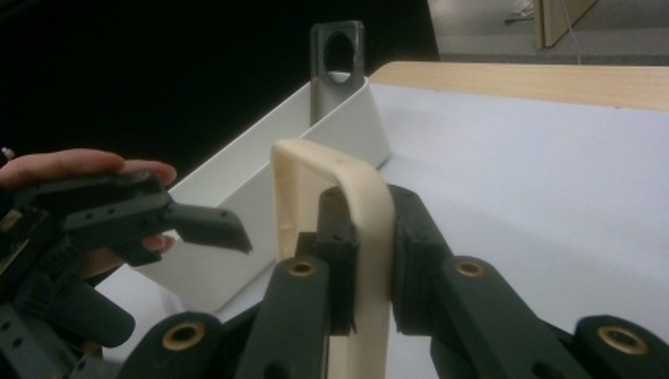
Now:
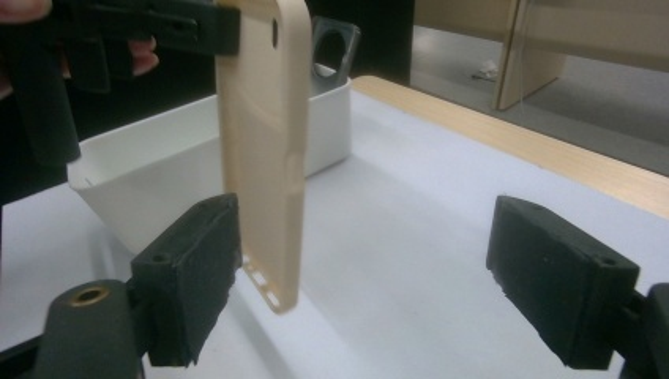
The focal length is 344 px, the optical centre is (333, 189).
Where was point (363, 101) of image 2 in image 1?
[391, 92]
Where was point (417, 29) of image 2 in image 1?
out of view
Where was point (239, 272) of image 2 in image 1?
hidden
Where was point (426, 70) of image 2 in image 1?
[454, 32]
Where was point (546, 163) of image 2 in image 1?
[623, 98]
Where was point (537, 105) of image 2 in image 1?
[591, 27]
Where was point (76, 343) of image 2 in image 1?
on the gripper
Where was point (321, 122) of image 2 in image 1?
[349, 132]
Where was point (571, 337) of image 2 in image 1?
on the gripper
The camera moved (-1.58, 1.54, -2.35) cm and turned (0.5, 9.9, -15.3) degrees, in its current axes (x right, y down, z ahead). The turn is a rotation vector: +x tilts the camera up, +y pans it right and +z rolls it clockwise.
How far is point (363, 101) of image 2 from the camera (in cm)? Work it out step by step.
Match in image 1: (391, 92)
Lens distortion: small
With the camera's turn undone = (391, 92) rotated by (-0.5, -9.9, 15.3) degrees = (354, 108)
Shift in x = 354 − 363 = -9 px, too small to triangulate
Estimated depth ≈ 53.0 cm
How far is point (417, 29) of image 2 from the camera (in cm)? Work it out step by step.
Match in image 1: out of view, so can't triangulate
Estimated depth ≈ 295.9 cm
